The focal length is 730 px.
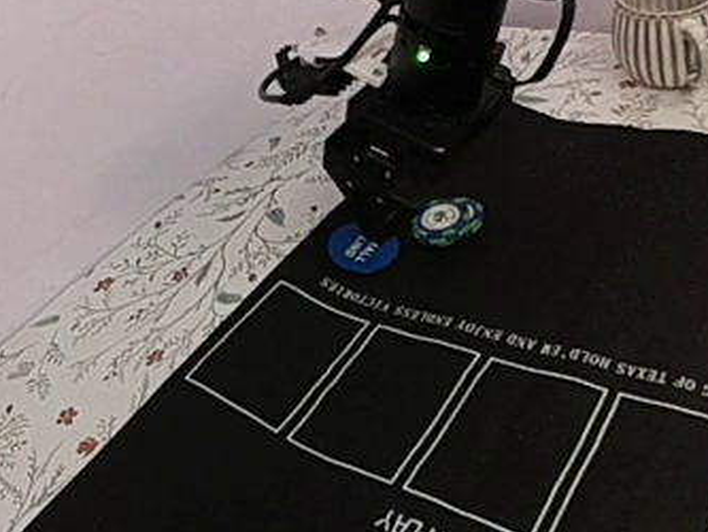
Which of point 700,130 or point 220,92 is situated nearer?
point 700,130

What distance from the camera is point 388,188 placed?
40.8 cm

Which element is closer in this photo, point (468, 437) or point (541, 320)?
point (468, 437)

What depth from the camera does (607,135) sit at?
1.768ft

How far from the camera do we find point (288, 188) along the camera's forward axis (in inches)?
24.10

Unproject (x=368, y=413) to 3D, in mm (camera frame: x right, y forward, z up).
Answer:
(8, 389, -80)

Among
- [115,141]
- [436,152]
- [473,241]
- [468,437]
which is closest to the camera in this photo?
[468,437]

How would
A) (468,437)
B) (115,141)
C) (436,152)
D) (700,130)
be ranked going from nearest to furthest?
(468,437) → (436,152) → (700,130) → (115,141)

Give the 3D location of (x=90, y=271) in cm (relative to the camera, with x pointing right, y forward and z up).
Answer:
(-22.9, 60.2, -0.3)

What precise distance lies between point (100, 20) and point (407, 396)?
40.2 centimetres

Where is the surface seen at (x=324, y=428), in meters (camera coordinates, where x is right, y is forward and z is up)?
(-0.016, 0.388, -0.089)

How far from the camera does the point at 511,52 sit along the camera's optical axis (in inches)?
27.88

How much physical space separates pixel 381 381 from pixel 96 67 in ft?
1.194

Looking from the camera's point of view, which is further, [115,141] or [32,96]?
[115,141]

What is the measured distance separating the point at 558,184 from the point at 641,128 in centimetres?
9.5

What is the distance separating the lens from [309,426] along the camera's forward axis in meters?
0.392

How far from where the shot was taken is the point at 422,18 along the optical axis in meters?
0.357

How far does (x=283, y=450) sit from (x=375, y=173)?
16.2 cm

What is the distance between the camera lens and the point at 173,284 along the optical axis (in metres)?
0.550

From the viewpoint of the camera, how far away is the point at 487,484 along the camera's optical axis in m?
0.335

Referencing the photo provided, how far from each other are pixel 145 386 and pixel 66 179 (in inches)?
8.30

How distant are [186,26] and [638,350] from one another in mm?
472

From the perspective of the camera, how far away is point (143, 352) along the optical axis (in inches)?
19.41
